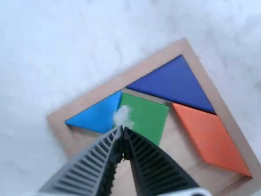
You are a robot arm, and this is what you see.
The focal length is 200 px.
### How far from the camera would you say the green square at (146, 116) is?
The depth of the green square at (146, 116) is 14.2 centimetres.

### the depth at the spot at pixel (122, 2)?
From the viewpoint of this photo, the spot at pixel (122, 2) is 15.7 centimetres away.

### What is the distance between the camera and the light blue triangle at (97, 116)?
In this image, the depth of the light blue triangle at (97, 116) is roughly 14.3 centimetres.

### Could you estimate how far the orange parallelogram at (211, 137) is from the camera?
Seen from the camera, the orange parallelogram at (211, 137) lies at a depth of 14.0 centimetres.

